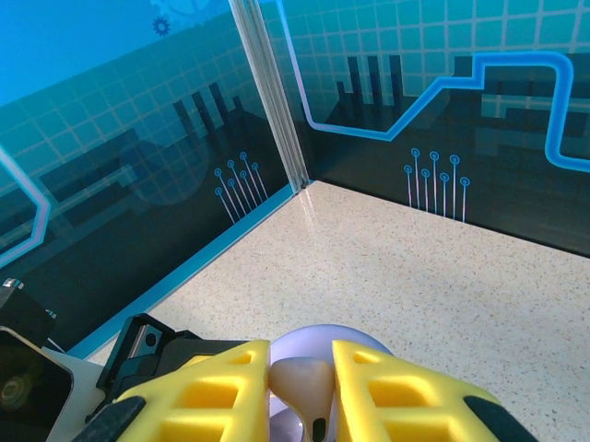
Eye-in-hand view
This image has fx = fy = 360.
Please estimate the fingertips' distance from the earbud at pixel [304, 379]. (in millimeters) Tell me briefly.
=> From the end effector fingertips to the earbud at pixel [304, 379] it is 8 millimeters.
